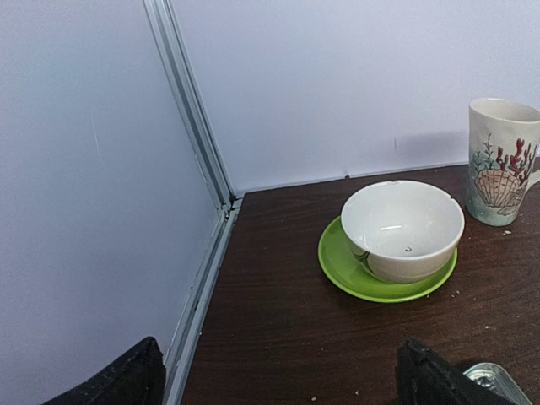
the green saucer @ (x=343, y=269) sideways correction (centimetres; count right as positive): +6.6
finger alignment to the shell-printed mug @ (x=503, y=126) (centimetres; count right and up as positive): [+22.2, +7.6]
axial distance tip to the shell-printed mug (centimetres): 16.7
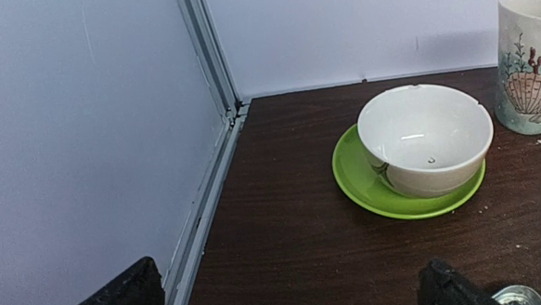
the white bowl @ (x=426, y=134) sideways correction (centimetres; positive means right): +13.5
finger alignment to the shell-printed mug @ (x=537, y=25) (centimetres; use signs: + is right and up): [+22.4, +7.6]
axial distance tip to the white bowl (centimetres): 19.6
